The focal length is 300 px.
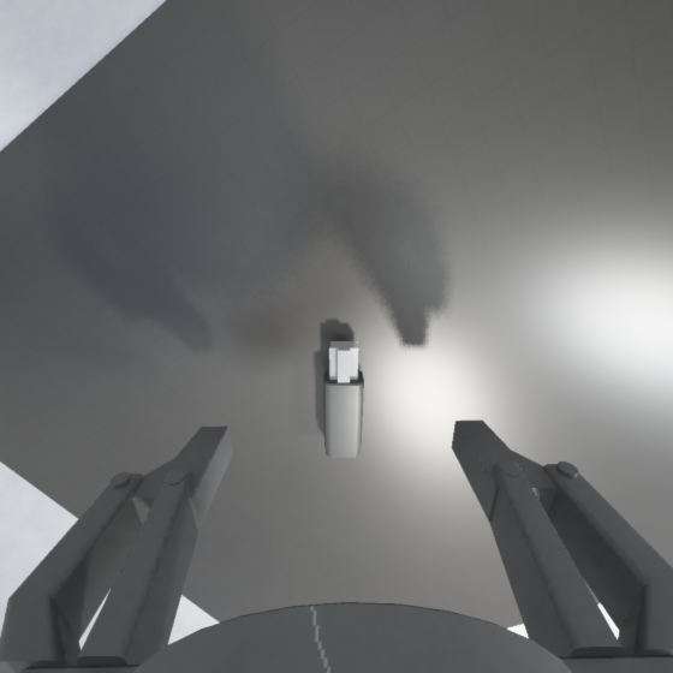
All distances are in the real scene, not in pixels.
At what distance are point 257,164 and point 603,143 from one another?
11.6 cm

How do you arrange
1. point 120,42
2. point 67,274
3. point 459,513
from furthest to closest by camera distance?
point 459,513
point 67,274
point 120,42

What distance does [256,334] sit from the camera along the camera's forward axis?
12.9 centimetres

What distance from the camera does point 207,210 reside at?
0.109 m

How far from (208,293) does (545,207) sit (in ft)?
0.429

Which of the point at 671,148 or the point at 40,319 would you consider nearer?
the point at 671,148

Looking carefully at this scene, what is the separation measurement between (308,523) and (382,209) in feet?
0.569

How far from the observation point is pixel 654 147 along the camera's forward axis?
0.101 metres

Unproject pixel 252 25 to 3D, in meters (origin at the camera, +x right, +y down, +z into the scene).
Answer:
(-0.025, -0.092, 0.089)

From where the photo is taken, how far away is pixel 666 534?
180 millimetres

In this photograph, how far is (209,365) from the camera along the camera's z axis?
13.5cm

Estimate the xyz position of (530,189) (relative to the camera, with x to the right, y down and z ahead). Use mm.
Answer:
(68, -52, 106)

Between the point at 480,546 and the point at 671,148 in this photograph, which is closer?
the point at 671,148

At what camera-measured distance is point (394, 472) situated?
0.161m

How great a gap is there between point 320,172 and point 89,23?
3.12 inches

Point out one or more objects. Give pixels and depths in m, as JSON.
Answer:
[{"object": "plug", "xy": [343, 400], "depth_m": 0.127}]

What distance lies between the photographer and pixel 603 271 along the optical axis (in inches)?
4.63

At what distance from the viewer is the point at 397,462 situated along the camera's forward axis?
15.8cm
